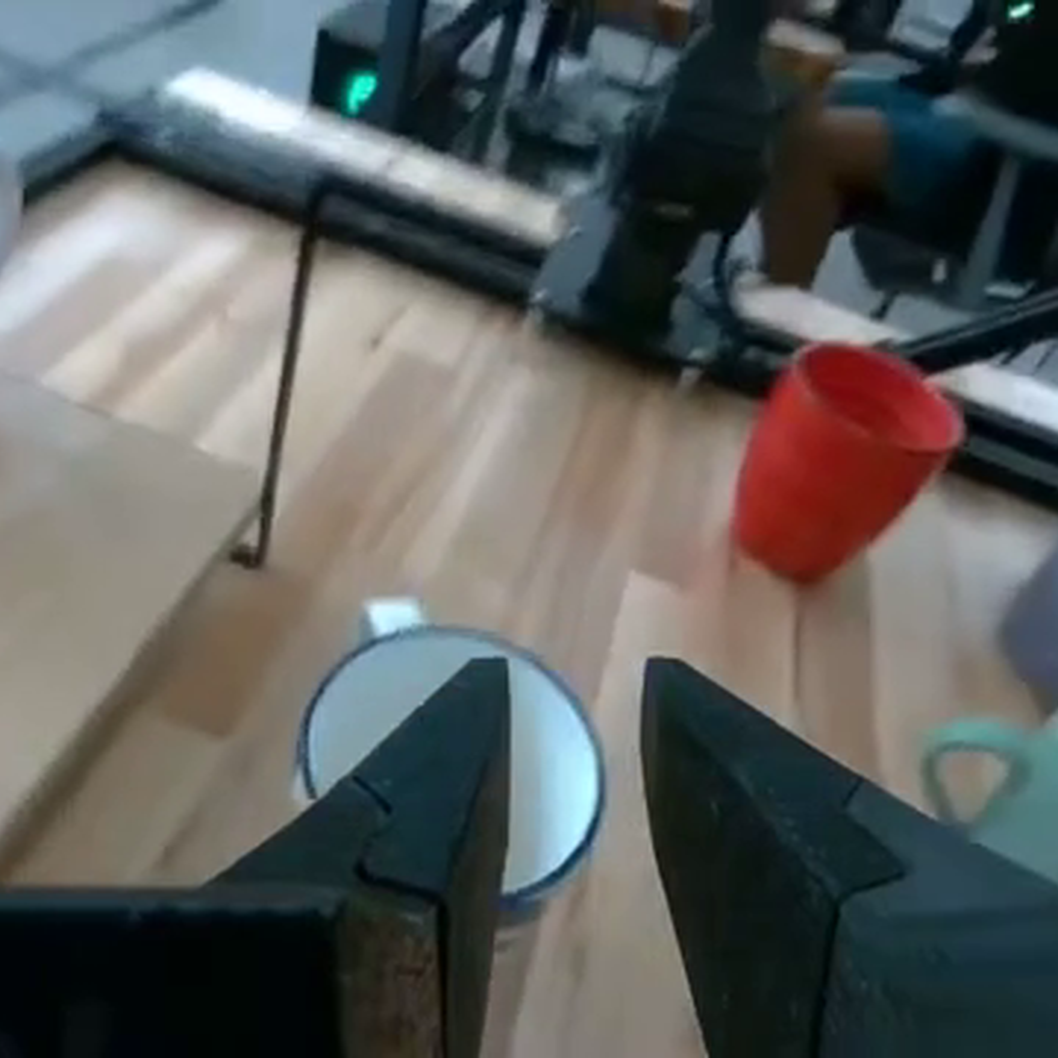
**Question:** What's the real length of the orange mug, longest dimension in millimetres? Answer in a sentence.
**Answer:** I'd put the orange mug at 124 millimetres.

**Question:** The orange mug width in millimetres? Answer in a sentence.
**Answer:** I'd say 83 millimetres.

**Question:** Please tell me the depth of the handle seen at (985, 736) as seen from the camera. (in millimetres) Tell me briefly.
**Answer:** About 348 millimetres.

